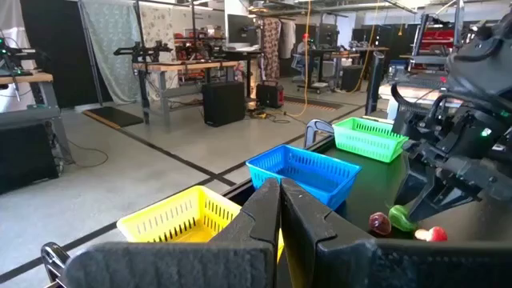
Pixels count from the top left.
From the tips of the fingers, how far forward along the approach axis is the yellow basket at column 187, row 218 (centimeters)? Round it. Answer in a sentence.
The remaining forward travel before the fingers are even with the yellow basket at column 187, row 218 is 19 centimeters.
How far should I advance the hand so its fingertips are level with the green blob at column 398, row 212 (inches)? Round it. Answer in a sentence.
The remaining forward travel before the fingers are even with the green blob at column 398, row 212 is 8 inches.
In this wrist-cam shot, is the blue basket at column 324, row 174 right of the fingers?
Yes
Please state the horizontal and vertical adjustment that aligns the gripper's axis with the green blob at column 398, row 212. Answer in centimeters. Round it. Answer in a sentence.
In the tool frame, pointing the fingers straight at the green blob at column 398, row 212 calls for a shift of 18 centimeters to the right and 15 centimeters down.
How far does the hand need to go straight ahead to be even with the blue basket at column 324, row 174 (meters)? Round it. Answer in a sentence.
In the pointing direction, the distance still to close between the jaws and the blue basket at column 324, row 174 is 0.31 meters.
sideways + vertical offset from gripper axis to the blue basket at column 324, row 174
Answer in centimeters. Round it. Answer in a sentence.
The sideways and vertical offset from the gripper's axis to the blue basket at column 324, row 174 is 11 centimeters to the right and 15 centimeters down.
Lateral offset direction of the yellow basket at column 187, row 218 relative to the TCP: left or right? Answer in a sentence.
Compared with the jaws, the yellow basket at column 187, row 218 is off to the left.
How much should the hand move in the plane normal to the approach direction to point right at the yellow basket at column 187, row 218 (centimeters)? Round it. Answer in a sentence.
In the tool frame, pointing the fingers straight at the yellow basket at column 187, row 218 calls for a shift of 10 centimeters to the left and 15 centimeters down.
